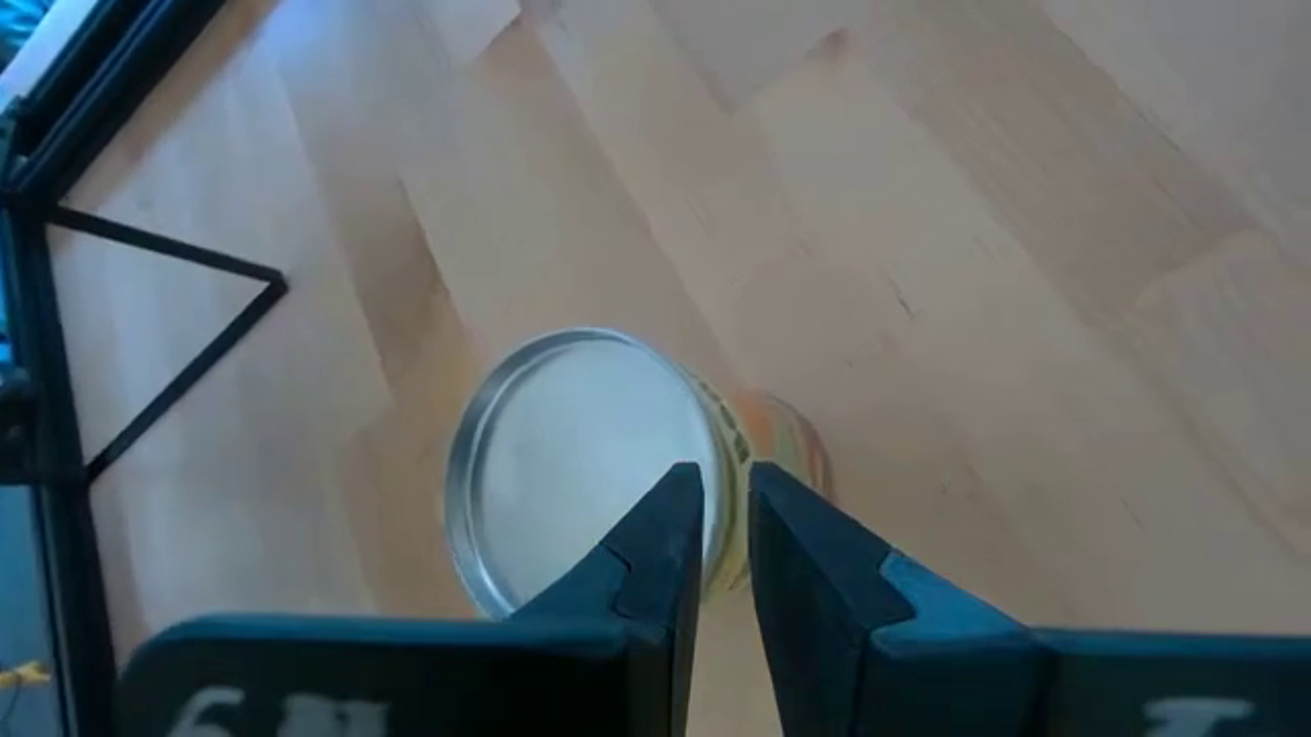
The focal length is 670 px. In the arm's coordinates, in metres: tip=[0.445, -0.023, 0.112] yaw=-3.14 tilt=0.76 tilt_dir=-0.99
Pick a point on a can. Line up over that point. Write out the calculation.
Can: pixel (588, 412)
Going straight down, the gripper lands at: (862, 520)
Gap right in the image: about -0.035 m
Gap up in the image: about 0.019 m
Image right, in the arm's axes = (cos(yaw), sin(yaw)) = (cos(-3.14), sin(-3.14)) = (-1.000, -0.002)
Image up, in the arm's axes = (-sin(yaw), cos(yaw)) = (0.002, -1.000)
Move = gap right * image right + gap up * image up = -0.035 * (-1.000, -0.002) + 0.019 * (0.002, -1.000) = (0.035, -0.019) m
New position = tip + move = (0.445, -0.023) + (0.035, -0.019) = (0.480, -0.042) m
Distance to move = sqrt(0.035^2 + (-0.019)^2) = 0.040 m
Lined up before moving (within 0.02 m)? 0.040 >= 0.02, so no
